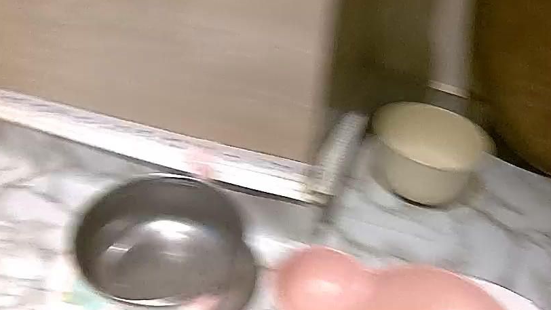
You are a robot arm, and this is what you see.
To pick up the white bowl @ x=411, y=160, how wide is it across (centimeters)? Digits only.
11.2

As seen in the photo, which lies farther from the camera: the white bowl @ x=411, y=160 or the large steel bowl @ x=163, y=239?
white bowl

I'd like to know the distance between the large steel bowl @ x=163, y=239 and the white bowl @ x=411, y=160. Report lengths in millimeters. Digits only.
226

